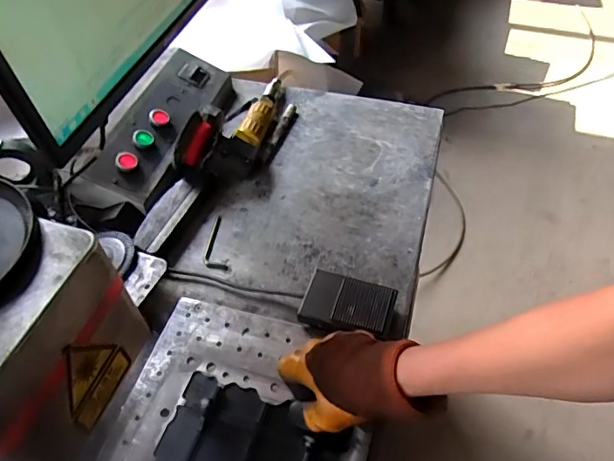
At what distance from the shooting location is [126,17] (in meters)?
0.507

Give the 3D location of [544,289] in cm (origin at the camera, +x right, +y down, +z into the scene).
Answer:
(70.8, 17.5, 146.4)

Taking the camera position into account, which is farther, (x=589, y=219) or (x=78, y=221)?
(x=589, y=219)

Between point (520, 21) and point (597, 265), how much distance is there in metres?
1.510

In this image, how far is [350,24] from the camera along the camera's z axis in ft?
5.645

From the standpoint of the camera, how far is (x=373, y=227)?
667 mm

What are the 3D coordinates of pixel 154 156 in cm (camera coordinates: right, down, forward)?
(-21.8, -10.6, 70.4)

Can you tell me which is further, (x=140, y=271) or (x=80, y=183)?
(x=80, y=183)

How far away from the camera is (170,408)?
495 millimetres

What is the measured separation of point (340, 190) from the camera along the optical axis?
0.708 meters

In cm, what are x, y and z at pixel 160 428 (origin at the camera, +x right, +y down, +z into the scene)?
(-14.4, 19.4, 48.3)

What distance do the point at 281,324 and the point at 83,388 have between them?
330 mm

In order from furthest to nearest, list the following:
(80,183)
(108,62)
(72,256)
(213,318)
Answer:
(80,183)
(213,318)
(108,62)
(72,256)

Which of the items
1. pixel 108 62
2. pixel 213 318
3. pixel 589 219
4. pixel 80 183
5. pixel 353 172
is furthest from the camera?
pixel 589 219

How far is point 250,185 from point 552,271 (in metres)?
1.159

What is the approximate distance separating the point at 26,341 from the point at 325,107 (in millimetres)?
682

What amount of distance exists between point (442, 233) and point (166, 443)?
1.278 meters

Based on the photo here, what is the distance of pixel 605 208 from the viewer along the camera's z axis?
5.558ft

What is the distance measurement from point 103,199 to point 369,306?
1.286 feet

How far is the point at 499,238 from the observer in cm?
158.7

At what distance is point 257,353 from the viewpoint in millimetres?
549

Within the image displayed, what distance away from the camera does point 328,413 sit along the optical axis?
0.426 m
